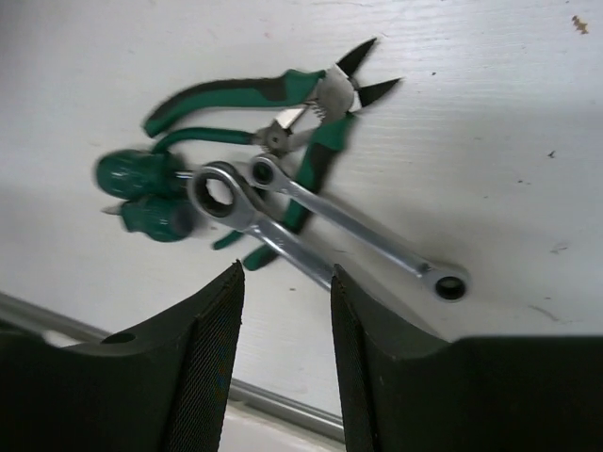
What's the depth to the spot at (431,319)? 0.225 metres, roughly.
What's the depth to the wrenches at pixel (358,231)? 0.211 metres, roughly.
What's the depth to the spot at (73,284)? 0.384 metres, roughly.
What's the depth to the spot at (515,176)? 0.172 metres, roughly.
What's the depth to the spot at (199,355)? 0.084 metres, roughly.
What's the depth to the spot at (208,301)? 0.102 metres, roughly.
What's the depth to the spot at (520,224)? The camera is 0.180 metres from the spot at (520,224).
